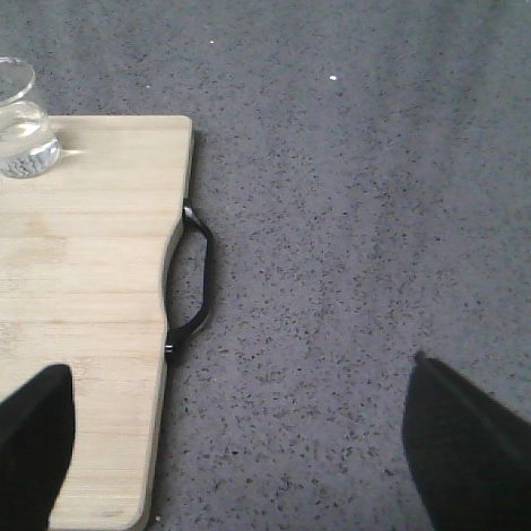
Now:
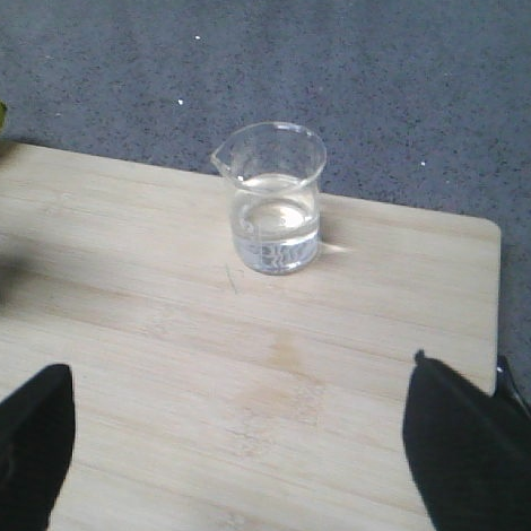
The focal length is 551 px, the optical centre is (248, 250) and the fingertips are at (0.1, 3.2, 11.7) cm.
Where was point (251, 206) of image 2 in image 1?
out of view
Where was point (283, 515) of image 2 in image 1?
[38, 316]
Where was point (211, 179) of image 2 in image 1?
out of view
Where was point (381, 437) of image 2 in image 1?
[107, 259]
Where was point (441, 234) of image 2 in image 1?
[150, 130]
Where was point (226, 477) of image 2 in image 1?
out of view
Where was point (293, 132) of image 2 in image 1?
[8, 63]
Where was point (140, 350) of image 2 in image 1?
out of view
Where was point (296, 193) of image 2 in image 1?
[26, 111]
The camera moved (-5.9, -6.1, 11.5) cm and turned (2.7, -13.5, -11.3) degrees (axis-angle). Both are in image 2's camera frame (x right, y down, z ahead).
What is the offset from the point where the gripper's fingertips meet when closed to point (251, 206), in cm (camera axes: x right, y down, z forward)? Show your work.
Match in image 1: out of view, so can't triangulate
Estimated depth ≈ 25.2 cm
Right of the camera = (x - centre x) × depth / focal length = (251 - 248) × 25.2 / 551 = 0.1 cm
Down from the camera = (y - centre y) × depth / focal length = (206 - 250) × 25.2 / 551 = -2.0 cm
Offset = (right, down, depth) - fingertips = (0.1, -2.0, 25.2) - (0.1, 3.2, 11.7) = (0.0, -5.2, 13.5) cm
Between the fingers? no
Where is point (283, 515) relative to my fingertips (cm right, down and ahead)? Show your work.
Match in image 1: (38, 316)
Lens distortion: small
Corrected for the turn = (38, 316) rotated by (-2.7, 13.5, 11.3) degrees = (165, 310)
Parallax in y = 310 - 515 = -205 px
Pixels from centre = 310 - 250 = 60 px
Depth = (focal length × move down - pixels from centre × move ahead) / parallax = (551 × (-6.1) - 60 × 11.5) / (-205) = (-3361.1 - 690) / (-205) = -4051.1 / (-205) = 19.8 cm
Right of the camera = (x - centre x) × depth / focal length = (283 - 248) × 19.8 / 551 = 1.3 cm
Down from the camera = (y - centre y) × depth / focal length = (515 - 250) × 19.8 / 551 = 9.5 cm
Offset = (right, down, depth) - fingertips = (1.3, 9.5, 19.8) - (0.1, 3.2, 11.7) = (1.2, 6.3, 8.1) cm
Between the fingers? no
